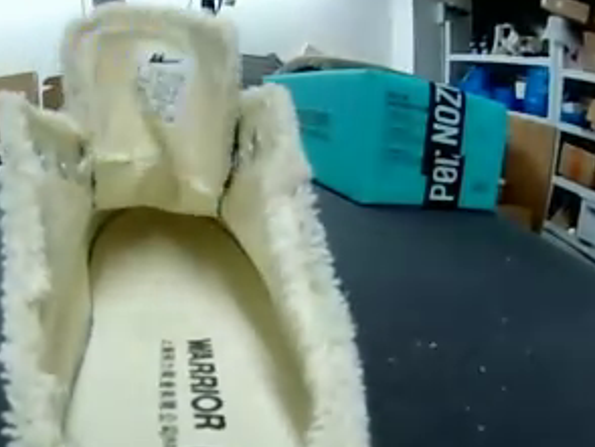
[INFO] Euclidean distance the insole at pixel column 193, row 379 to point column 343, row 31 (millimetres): 3960
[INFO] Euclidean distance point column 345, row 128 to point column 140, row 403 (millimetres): 427
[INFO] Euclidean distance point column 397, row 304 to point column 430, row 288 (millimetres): 41
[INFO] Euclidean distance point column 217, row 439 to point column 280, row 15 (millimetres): 3731
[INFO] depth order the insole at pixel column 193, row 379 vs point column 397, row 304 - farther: point column 397, row 304
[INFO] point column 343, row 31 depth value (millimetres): 3595
